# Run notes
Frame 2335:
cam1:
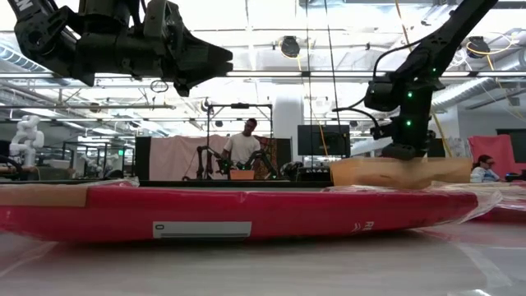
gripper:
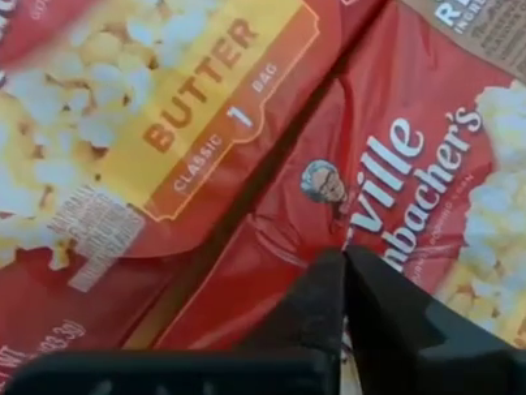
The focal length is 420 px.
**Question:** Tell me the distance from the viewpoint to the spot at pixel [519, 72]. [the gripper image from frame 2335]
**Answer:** 113 mm

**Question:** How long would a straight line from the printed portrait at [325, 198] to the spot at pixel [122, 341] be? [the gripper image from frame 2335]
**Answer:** 62 mm

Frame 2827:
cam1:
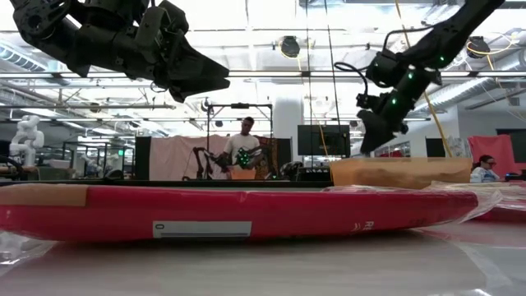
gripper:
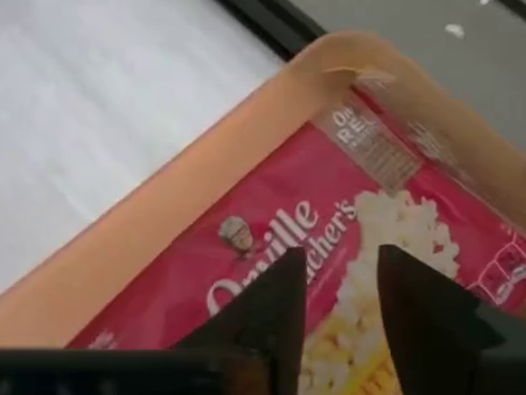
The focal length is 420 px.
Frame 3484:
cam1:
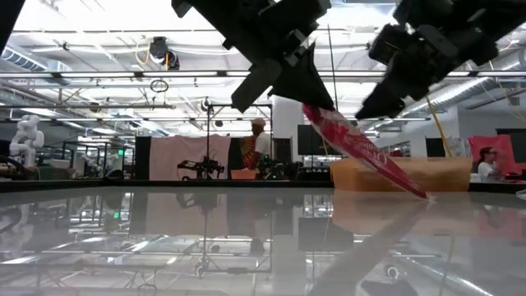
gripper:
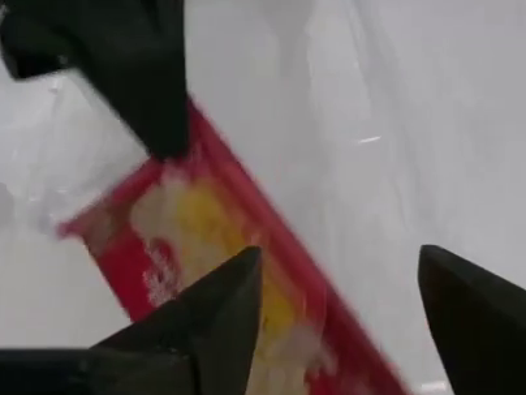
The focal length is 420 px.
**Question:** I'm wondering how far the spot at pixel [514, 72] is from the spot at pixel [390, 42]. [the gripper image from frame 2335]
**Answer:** 38 mm

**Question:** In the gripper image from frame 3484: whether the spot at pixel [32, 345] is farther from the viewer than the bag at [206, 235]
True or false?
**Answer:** true

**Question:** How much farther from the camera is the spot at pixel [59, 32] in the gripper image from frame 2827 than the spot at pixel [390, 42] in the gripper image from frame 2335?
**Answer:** 134 mm

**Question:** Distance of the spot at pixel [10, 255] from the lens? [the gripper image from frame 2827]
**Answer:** 202 mm

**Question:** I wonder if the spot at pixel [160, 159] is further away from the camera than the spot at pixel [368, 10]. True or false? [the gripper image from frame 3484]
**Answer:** false

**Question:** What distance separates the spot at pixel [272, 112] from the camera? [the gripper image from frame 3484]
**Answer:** 318 mm

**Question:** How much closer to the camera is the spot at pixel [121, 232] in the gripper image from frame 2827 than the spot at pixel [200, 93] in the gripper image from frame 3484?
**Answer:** 212 mm

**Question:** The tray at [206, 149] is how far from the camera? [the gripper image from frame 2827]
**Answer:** 148 mm

